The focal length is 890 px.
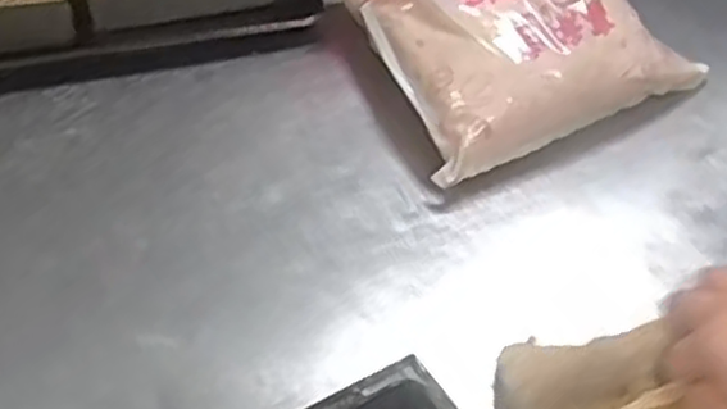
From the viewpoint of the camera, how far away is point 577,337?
2.172 ft

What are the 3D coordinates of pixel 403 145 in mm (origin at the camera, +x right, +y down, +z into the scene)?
(37, -54, 805)

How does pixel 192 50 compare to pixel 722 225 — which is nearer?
pixel 722 225

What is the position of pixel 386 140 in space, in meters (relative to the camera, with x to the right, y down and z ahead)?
(0.022, -0.059, 0.812)

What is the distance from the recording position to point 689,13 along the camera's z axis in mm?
939

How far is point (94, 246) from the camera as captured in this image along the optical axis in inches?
28.33

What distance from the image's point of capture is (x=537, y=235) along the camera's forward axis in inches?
29.18

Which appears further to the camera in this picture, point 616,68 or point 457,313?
point 616,68

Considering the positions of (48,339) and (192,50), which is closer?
(48,339)

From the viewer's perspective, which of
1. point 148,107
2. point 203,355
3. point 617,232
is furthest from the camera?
point 148,107

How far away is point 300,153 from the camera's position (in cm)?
79.8

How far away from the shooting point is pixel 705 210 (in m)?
0.76

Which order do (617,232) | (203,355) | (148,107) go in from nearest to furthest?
(203,355), (617,232), (148,107)

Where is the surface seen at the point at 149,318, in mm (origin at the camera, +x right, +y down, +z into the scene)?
(-158, 84, 676)

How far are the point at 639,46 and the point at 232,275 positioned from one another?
42.3cm

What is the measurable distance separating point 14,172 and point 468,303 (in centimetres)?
39.6

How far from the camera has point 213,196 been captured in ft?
2.50

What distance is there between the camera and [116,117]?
0.81 meters

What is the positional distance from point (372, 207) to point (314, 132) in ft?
0.34

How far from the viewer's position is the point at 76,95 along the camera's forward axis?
821 mm

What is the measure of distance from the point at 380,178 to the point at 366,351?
0.593 feet

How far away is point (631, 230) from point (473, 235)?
13.6cm

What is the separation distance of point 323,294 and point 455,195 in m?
0.16
